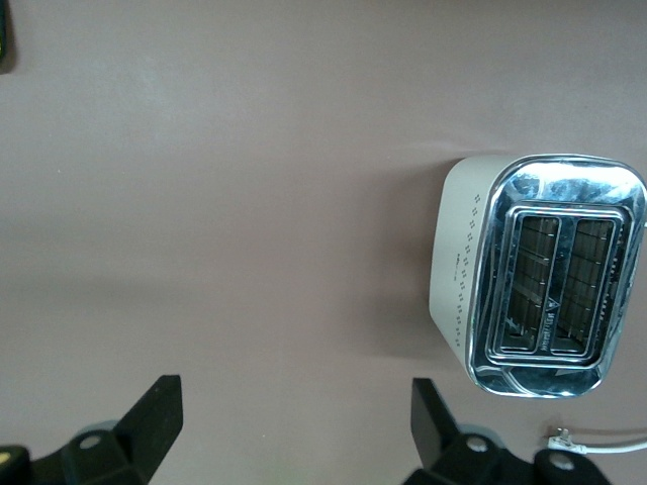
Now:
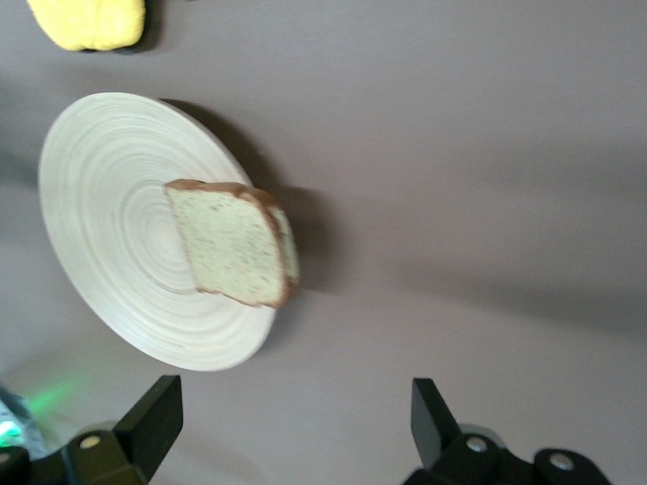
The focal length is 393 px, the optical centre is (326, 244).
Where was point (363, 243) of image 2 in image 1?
[135, 224]
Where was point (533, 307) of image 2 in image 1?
[237, 247]
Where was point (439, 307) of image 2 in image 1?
[188, 258]
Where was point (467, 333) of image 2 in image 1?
[207, 272]
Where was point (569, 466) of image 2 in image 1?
on the gripper
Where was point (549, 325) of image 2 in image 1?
[248, 257]
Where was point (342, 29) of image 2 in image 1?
[106, 99]
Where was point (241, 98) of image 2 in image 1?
[42, 138]
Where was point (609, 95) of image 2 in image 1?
[241, 131]
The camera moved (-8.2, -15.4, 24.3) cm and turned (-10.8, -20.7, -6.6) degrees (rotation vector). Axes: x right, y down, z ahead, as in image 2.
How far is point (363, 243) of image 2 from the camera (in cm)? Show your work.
Same point in image 1: (135, 224)
Lens distortion: small
With the camera's turn undone = (135, 224) rotated by (10.8, 20.7, 6.6) degrees = (294, 140)
Parallax in y = 140 - 243 = -103 px
Pixels from centre = 140 - 244 = -104 px
Depth = (focal length * move down - pixels from centre * move ahead) / parallax = (393 * (-15.4) - (-104) * 24.3) / (-103) = (-6052.2 - (-2527.2)) / (-103) = -3525 / (-103) = 34.2 cm
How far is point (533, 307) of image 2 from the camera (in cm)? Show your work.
Same point in image 1: (237, 247)
Lens distortion: small
With the camera's turn undone = (237, 247) rotated by (10.8, 20.7, 6.6) degrees = (385, 170)
Parallax in x = 385 - 533 = -148 px
Pixels from centre = 385 - 326 = 59 px
Depth = (focal length * move right - pixels from centre * move ahead) / parallax = (393 * (-8.2) - 59 * 24.3) / (-148) = (-3222.6 - 1433.7) / (-148) = -4656.3 / (-148) = 31.5 cm
